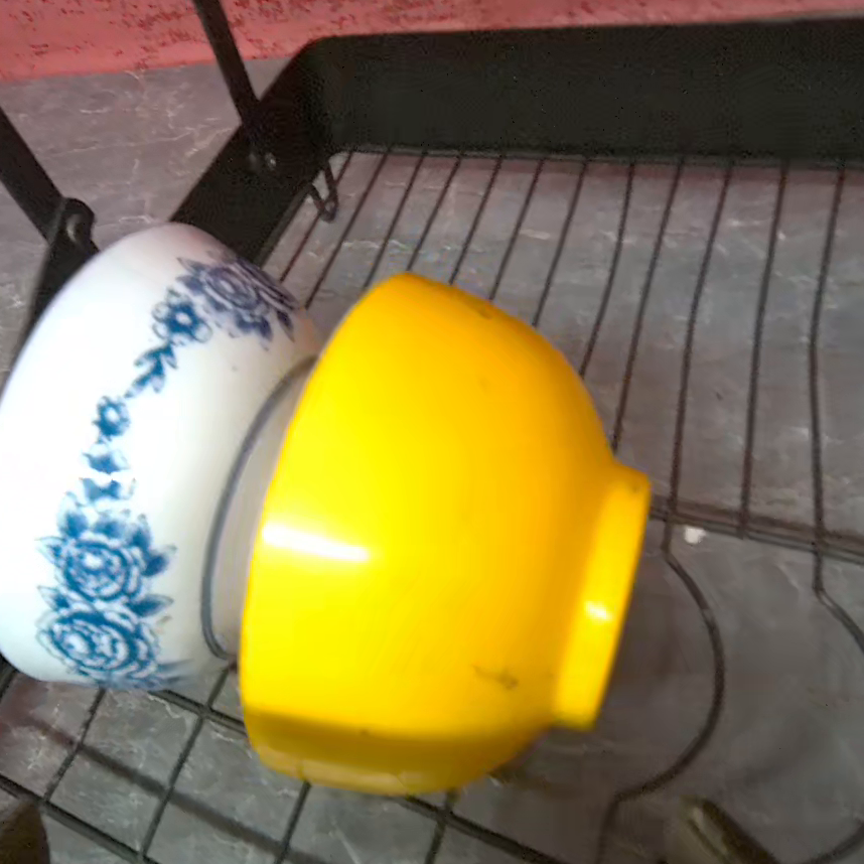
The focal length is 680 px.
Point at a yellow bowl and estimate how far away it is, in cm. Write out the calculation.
Position in the image: (424, 540)
Edge pixels: (264, 504), (630, 598)
Span in the image = √((630 - 264)² + (598 - 504)²) = 378 px
Physical span ≈ 6.7 cm
Distance = focal length · physical span / span in the image = 680 · 6.7 / 378 = 12.1 cm
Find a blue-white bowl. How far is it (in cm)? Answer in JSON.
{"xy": [102, 484], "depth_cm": 13.2}
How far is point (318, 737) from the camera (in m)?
0.122
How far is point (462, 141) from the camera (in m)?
0.293
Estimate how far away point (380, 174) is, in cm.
32.9
